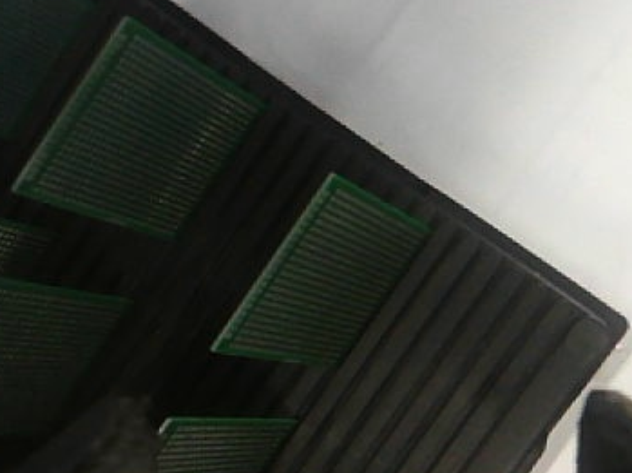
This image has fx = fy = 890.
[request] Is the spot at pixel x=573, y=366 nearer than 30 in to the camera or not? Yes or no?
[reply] Yes
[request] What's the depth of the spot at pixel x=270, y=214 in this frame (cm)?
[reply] The camera is 31.8 cm from the spot at pixel x=270, y=214.
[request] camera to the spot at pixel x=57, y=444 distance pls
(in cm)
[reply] Approximately 10.1 cm.
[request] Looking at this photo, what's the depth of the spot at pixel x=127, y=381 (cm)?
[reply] 32.6 cm from the camera.
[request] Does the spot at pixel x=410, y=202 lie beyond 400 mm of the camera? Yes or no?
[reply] No
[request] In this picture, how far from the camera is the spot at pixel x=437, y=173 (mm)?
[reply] That's 341 mm.
